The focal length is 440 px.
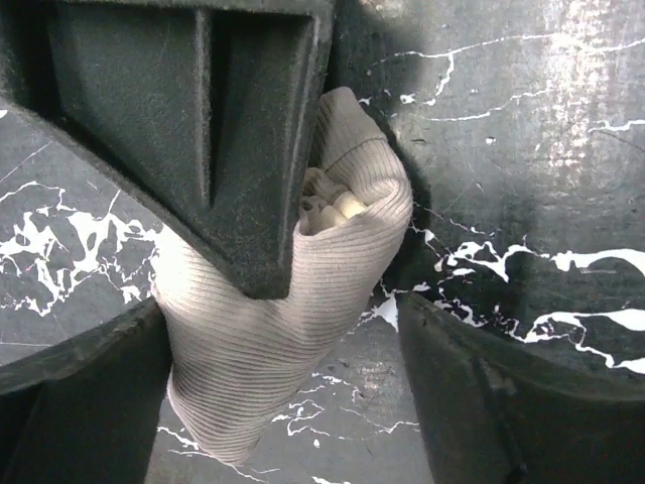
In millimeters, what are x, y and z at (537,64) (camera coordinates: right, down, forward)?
(61, -51, 128)

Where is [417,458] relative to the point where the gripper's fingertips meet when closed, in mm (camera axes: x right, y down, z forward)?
(48, 63, 18)

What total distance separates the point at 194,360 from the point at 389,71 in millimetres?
107

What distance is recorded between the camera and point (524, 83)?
0.428 feet

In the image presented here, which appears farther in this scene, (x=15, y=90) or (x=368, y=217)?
(x=368, y=217)

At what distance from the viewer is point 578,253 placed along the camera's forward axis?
136mm

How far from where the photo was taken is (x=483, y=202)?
140 millimetres

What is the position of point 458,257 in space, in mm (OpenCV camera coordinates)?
(44, 5, 146)

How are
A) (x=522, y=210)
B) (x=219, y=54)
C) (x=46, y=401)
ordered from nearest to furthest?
1. (x=46, y=401)
2. (x=219, y=54)
3. (x=522, y=210)

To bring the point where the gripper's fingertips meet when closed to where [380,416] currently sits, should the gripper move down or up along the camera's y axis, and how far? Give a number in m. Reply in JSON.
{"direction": "down", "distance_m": 0.048}

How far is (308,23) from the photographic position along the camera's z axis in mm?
83

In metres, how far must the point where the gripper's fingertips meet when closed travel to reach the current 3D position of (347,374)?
0.04

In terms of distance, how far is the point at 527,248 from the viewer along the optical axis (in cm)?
14.0

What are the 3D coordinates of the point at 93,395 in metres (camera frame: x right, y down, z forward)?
(-0.044, 0.030, 0.081)

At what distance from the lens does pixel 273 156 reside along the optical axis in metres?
0.10

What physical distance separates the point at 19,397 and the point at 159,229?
4.84 inches

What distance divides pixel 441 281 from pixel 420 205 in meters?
0.03

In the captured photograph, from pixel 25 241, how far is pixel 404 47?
0.619 ft

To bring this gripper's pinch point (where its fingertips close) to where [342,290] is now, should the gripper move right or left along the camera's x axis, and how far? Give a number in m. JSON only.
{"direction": "right", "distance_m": 0.017}

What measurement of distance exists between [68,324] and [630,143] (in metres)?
0.23

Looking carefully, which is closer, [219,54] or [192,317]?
[219,54]

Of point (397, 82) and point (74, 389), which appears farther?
point (397, 82)

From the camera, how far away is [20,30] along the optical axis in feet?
0.25

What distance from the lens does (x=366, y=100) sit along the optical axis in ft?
0.47

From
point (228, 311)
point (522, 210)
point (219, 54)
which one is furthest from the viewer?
point (522, 210)

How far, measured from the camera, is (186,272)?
11.8 cm

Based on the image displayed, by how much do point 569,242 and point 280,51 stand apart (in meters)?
0.10
